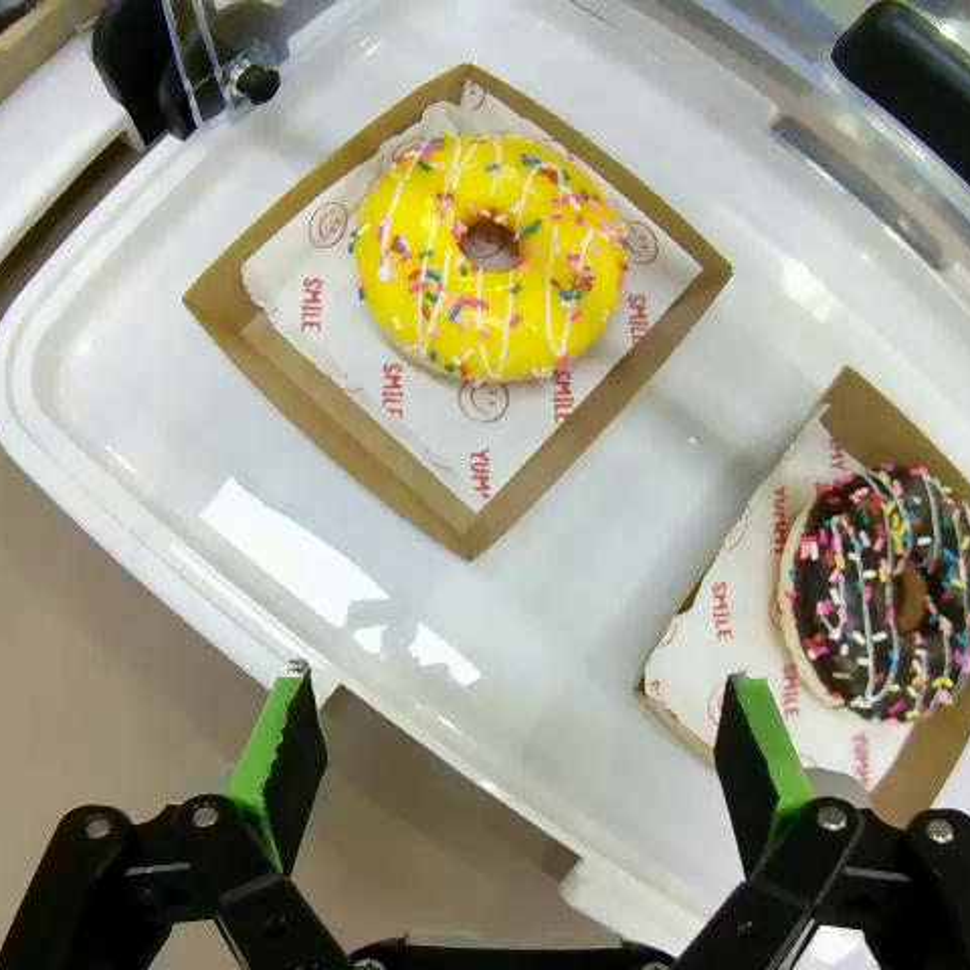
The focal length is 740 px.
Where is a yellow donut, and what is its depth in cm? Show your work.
Position in the image: (488, 324)
Edges: (354, 252), (626, 265)
Apparent span = √((626 − 354)² + (265 − 252)²) = 272 px
Physical span ≈ 9.1 cm
Depth = focal length × physical span / apparent span = 740 × 9.1 / 272 = 24.8 cm
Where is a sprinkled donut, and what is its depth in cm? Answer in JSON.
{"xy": [884, 524], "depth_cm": 22.6}
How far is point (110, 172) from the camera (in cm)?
25.9
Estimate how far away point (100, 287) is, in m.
0.235
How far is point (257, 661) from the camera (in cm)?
21.6
